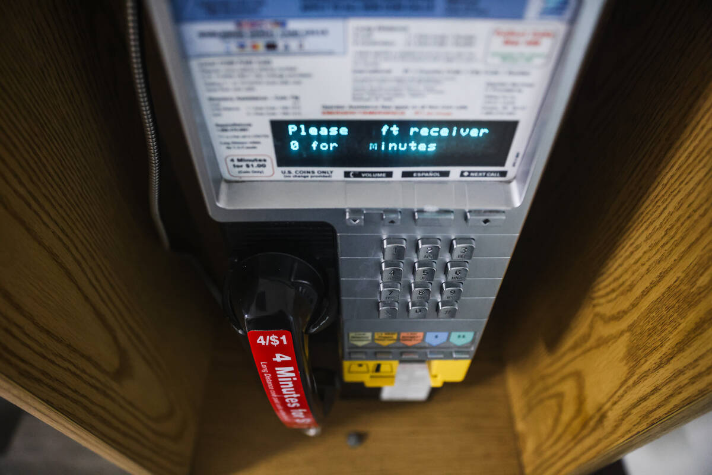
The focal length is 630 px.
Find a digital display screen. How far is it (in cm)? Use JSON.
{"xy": [392, 143], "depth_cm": 37.5}
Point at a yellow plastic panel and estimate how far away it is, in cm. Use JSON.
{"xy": [371, 372], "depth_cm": 54.1}
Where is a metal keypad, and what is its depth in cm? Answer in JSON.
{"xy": [422, 277], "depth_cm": 42.6}
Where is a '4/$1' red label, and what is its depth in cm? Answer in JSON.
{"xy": [281, 377], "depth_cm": 44.9}
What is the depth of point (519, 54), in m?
0.34
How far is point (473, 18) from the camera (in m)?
0.32
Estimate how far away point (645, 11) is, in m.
0.40
